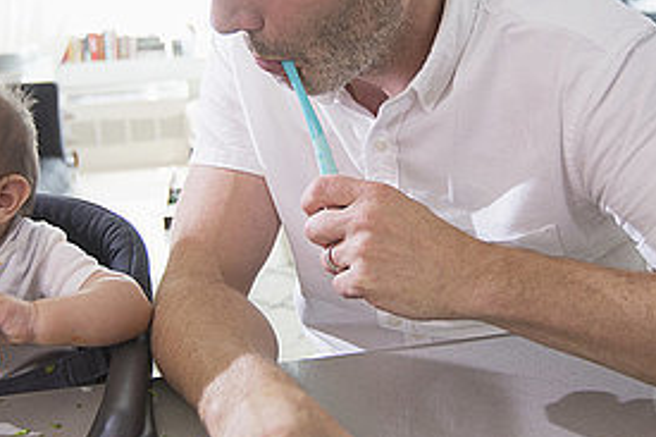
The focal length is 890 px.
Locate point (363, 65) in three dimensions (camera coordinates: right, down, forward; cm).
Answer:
(4, -19, 109)

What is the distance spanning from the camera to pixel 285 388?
2.44ft

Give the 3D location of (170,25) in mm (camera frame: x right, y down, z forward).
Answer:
(-1224, -1509, 6901)

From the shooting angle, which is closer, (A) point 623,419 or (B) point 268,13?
(A) point 623,419

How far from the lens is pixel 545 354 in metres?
0.91

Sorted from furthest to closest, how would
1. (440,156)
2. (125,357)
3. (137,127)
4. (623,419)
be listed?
(137,127) > (440,156) > (125,357) > (623,419)

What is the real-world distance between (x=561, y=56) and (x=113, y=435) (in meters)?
0.66

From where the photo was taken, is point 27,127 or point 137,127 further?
point 137,127

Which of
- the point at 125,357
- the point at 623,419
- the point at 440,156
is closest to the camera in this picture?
the point at 623,419

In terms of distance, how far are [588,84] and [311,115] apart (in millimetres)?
327

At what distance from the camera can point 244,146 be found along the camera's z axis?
1245mm

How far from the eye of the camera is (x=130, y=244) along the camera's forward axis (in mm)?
1167

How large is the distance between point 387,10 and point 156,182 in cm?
506

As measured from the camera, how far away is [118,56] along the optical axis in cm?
680

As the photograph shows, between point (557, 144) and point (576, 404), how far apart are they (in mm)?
388

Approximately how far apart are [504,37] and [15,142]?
654 millimetres

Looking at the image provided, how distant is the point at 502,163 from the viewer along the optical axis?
1.13 m

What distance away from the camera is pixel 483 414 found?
80 cm

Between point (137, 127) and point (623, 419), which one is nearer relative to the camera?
point (623, 419)

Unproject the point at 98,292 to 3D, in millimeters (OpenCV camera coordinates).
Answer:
(-248, 78, 997)

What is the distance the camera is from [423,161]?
3.82 ft

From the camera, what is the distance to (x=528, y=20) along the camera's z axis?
1087 millimetres

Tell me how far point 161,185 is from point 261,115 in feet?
15.7
